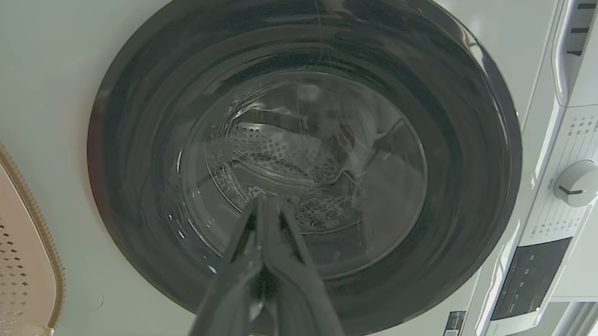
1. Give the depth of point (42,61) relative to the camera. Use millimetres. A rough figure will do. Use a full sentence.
The depth of point (42,61) is 375mm.
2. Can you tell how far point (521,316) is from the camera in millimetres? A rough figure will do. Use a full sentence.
The distance from the camera to point (521,316) is 619mm.
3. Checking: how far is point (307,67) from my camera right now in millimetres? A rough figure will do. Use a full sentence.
The depth of point (307,67) is 373mm.
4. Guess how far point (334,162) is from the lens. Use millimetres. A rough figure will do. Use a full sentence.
Point (334,162) lies at roughly 465mm from the camera.
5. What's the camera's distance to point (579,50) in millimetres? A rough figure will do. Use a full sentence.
Point (579,50) lies at roughly 411mm from the camera.
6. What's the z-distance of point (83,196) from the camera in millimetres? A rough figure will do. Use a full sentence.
Point (83,196) has a depth from the camera of 442mm.
